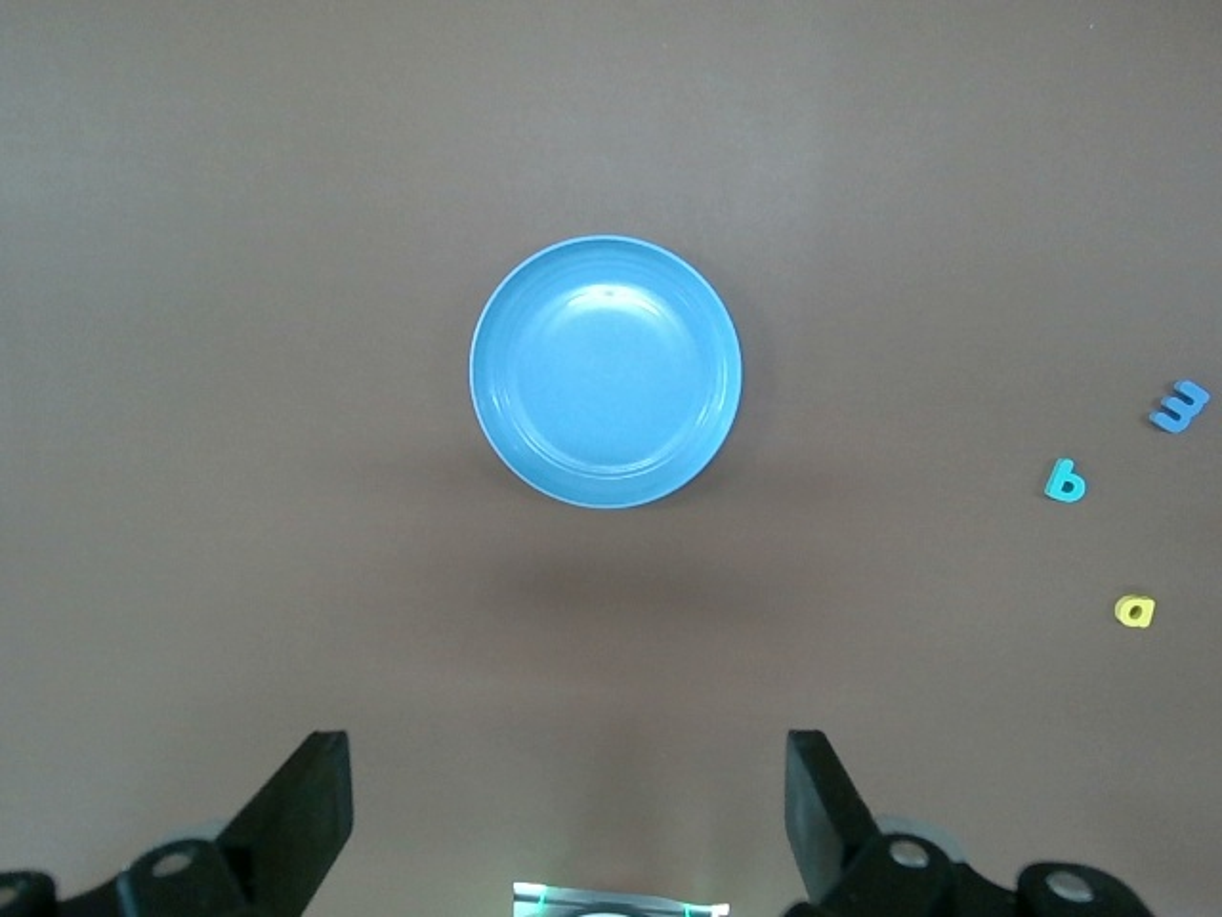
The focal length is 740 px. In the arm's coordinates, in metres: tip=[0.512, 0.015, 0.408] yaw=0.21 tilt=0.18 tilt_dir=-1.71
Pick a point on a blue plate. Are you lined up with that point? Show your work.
Blue plate: pixel (604, 348)
Going straight down, the gripper lands at: (635, 412)
Offset right in the picture ≈ -0.024 m
Offset up in the picture ≈ 0.047 m
Picture right, in the arm's axes = (cos(yaw), sin(yaw)) = (cos(0.21), sin(0.21)) = (0.978, 0.208)
Picture up, in the arm's axes = (-sin(yaw), cos(yaw)) = (-0.208, 0.978)
Move = offset right × picture right + offset up × picture up = -0.024 × (0.978, 0.208) + 0.047 × (-0.208, 0.978) = (-0.033, 0.041) m
Target = tip + move = (0.512, 0.015) + (-0.033, 0.041) = (0.479, 0.056) m
Length of the move = √((-0.033)² + 0.041²) = 0.053 m
Lined up (within 0.02 m)? 0.053 ≥ 0.02, so no
